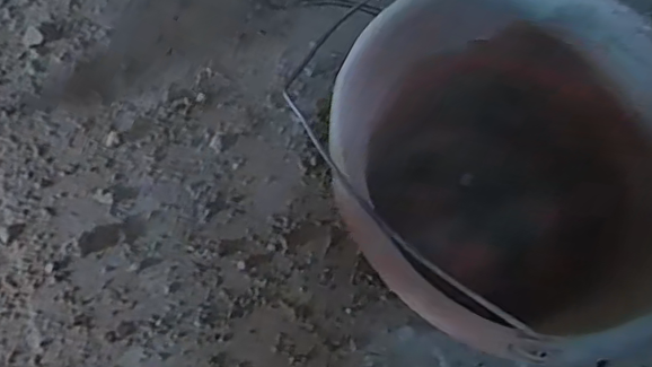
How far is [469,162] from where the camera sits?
1.749ft

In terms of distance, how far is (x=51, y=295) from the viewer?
53.1cm

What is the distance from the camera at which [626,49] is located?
0.442 metres

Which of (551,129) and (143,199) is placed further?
(143,199)

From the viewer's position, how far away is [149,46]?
578mm

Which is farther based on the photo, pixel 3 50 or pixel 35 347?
pixel 3 50

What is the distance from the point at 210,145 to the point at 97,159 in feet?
0.314

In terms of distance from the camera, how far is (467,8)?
449mm

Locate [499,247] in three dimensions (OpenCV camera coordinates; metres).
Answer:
(0.136, 0.051, 0.529)

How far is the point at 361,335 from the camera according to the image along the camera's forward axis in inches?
20.74

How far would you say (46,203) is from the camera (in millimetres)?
547

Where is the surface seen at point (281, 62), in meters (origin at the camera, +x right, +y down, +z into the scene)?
(-0.039, -0.104, 0.579)

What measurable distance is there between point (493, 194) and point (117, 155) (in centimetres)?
31.0

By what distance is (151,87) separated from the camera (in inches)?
22.44

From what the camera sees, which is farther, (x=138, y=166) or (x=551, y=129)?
(x=138, y=166)

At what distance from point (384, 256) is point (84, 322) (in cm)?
28.7

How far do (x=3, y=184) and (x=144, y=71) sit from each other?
0.151 metres

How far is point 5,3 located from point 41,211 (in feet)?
0.626

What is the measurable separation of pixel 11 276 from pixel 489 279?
381mm

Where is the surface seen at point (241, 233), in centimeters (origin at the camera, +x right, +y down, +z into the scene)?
(-6.9, 4.1, 54.5)

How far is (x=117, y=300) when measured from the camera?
1.737 feet
